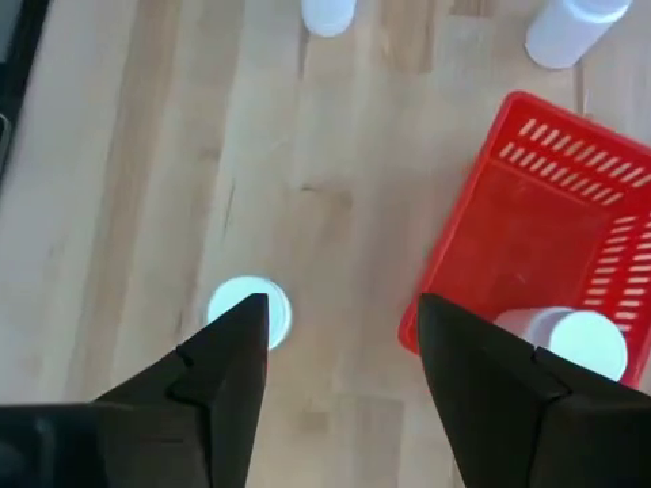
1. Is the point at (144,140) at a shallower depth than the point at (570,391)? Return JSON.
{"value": false}
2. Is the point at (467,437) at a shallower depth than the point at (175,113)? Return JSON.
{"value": true}
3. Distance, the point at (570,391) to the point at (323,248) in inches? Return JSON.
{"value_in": 8.7}
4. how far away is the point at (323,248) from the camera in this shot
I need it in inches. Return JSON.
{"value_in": 11.0}
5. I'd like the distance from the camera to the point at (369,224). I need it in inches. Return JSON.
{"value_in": 11.1}
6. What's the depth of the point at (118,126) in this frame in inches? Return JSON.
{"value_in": 11.4}
